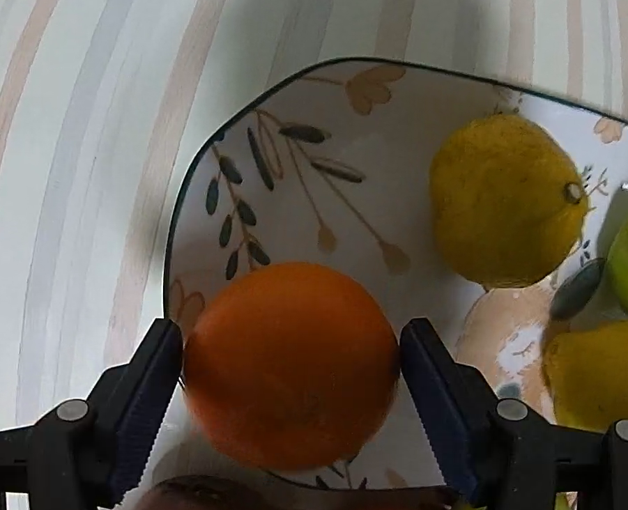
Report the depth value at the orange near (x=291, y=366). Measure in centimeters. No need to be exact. 10 cm
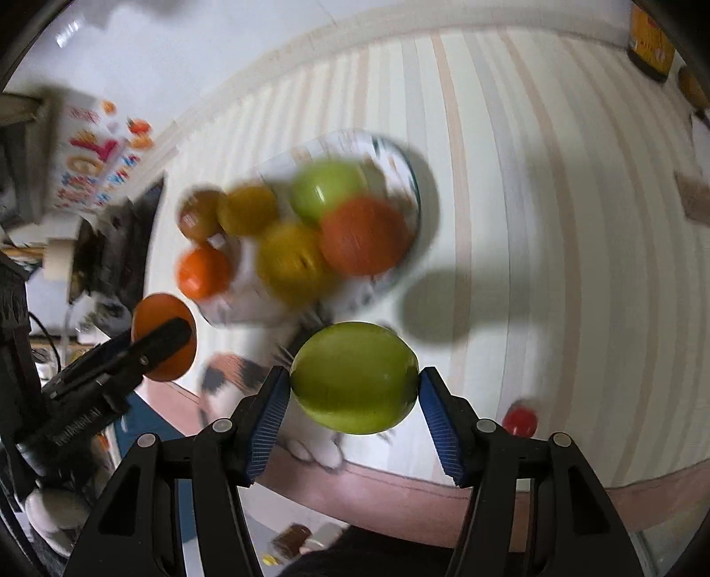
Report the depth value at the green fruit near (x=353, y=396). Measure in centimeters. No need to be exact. 10 cm
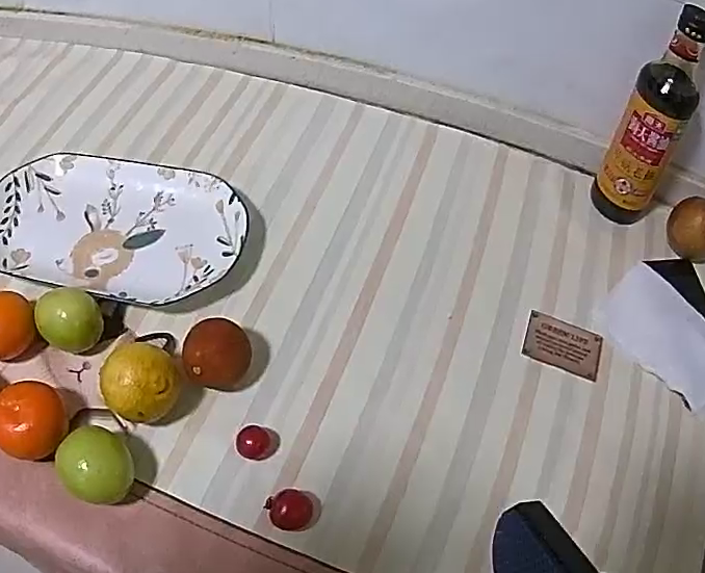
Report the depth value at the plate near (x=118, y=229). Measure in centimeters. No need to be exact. 59 cm
